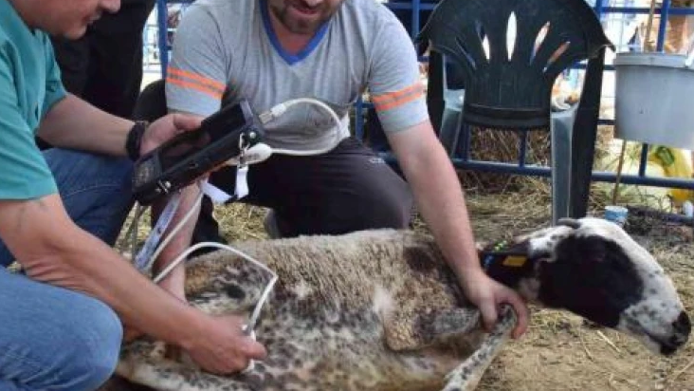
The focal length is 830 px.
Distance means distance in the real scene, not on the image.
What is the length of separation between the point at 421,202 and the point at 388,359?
61 cm

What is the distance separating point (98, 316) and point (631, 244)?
2058mm

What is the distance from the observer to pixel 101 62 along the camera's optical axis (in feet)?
14.2

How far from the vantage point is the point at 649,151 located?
5830mm

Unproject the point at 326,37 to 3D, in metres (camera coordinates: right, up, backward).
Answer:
(-0.08, 0.62, -3.25)

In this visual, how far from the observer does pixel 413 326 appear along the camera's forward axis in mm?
2971

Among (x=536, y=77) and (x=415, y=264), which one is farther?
(x=536, y=77)

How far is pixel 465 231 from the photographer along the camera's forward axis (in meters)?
3.06

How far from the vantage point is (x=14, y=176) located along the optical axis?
6.45 feet

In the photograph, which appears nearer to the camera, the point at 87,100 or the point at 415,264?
the point at 415,264

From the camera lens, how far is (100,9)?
2.20 meters

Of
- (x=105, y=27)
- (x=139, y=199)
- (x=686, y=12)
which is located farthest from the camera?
(x=686, y=12)

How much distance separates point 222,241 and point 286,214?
39 centimetres

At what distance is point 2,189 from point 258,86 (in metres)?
1.41

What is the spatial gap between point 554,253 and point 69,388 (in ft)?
6.06

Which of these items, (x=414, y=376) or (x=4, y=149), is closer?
(x=4, y=149)

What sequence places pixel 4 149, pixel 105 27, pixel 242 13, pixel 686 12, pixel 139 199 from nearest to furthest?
pixel 4 149 < pixel 139 199 < pixel 242 13 < pixel 105 27 < pixel 686 12

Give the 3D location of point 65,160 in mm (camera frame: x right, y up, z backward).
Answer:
(-1032, 128, -2985)

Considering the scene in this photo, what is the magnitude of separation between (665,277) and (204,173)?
176 centimetres

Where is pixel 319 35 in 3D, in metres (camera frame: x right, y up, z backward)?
(-0.11, 0.62, -3.23)

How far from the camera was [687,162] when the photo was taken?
5643 millimetres

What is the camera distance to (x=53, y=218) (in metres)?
2.04

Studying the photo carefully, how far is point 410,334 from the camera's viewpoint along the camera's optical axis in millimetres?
2962
